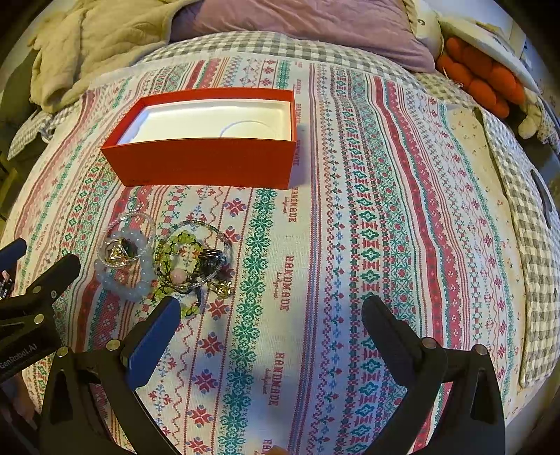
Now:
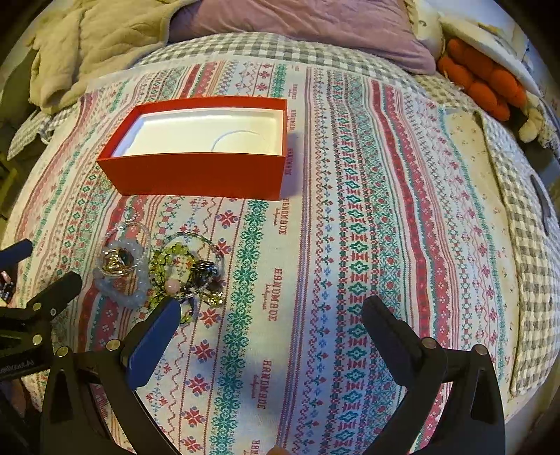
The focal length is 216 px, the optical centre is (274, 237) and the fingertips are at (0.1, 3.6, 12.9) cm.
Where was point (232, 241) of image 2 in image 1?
[241, 229]
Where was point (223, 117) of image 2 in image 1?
[230, 107]
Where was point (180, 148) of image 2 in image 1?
[187, 135]
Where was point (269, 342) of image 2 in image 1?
[281, 333]
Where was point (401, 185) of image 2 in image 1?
[407, 176]
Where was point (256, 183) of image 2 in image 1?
[265, 171]
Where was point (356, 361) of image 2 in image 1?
[371, 350]
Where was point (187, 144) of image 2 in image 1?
[193, 133]
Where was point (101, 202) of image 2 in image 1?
[104, 193]
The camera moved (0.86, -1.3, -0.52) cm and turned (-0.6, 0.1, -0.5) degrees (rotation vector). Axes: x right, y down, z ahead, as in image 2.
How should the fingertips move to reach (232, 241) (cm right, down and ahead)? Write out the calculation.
In image 1: (241, 229)
Lens distortion: small
Without the rotation = (241, 229) rotated by (0.6, -0.1, 0.5) degrees = (241, 226)
Shift in y = 226 − 241 = -15 px
Pixels from centre = 226 − 237 = -11 px
Depth = (focal length × move down − pixels from centre × move ahead) / shift = (216 × (-1.3) − (-11) × (-0.52)) / (-15) = (-280.8 − 5.72) / (-15) = -286.52 / (-15) = 19.1 cm
Right of the camera = (x − centre x) × depth / focal length = (232 − 274) × 19.1 / 216 = -3.7 cm
Down from the camera = (y − centre y) × depth / focal length = (241 − 237) × 19.1 / 216 = 0.4 cm
From the fingertips = (right, down, depth) − fingertips = (-3.7, 0.4, 19.1) − (0.1, 3.6, 12.9) = (-3.8, -3.2, 6.2) cm
Between the fingers? no
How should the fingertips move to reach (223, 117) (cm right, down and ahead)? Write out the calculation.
In image 1: (230, 107)
Lens distortion: too large to triangulate
Depth by eye ≈ 20.9 cm
Right of the camera ≈ -5.7 cm
Down from the camera ≈ -13.4 cm
From the fingertips = (right, down, depth) − fingertips = (-5.7, -13.4, 20.9) − (0.1, 3.6, 12.9) = (-5.8, -17.0, 8.0) cm
Between the fingers? no
